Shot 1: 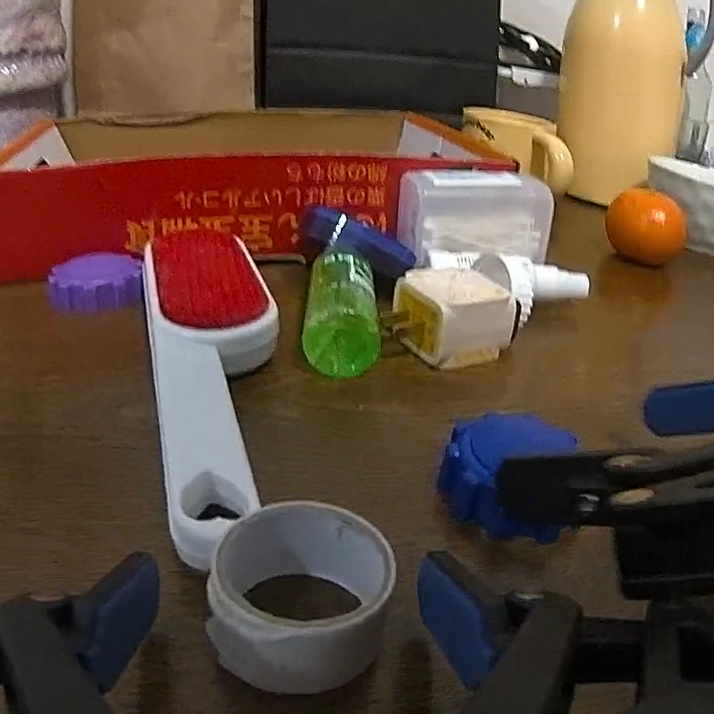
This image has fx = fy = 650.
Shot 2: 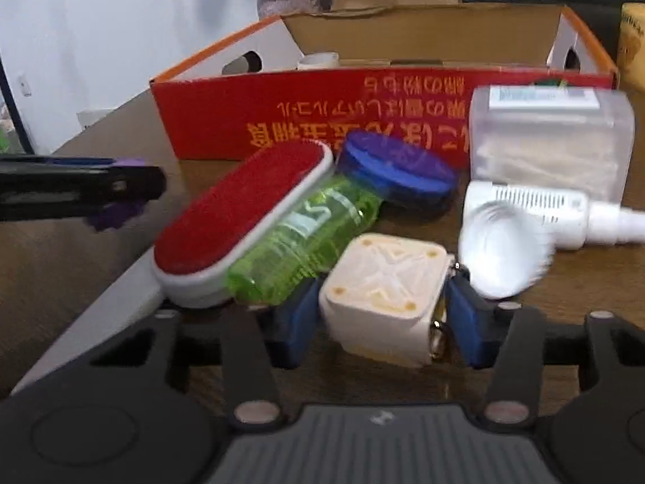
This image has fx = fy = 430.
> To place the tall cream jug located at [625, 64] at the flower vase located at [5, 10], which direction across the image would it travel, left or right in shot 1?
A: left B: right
A
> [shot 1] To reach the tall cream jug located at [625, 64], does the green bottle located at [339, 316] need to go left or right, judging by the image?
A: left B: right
B
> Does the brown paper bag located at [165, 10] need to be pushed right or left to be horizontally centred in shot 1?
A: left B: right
B
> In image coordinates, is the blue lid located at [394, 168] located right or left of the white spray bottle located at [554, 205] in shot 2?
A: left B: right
A
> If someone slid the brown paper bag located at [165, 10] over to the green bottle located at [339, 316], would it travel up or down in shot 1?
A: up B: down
B
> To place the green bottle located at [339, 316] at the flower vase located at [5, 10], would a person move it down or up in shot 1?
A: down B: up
B
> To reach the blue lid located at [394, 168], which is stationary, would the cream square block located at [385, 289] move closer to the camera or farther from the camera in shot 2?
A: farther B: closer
A
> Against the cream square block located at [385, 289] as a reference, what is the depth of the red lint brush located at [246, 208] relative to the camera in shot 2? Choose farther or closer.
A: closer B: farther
B
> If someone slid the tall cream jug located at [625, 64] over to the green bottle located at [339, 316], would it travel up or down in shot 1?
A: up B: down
B
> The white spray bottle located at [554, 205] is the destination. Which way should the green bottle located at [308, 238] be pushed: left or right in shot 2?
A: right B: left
A
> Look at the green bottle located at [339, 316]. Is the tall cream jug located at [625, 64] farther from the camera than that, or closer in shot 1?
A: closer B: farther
B
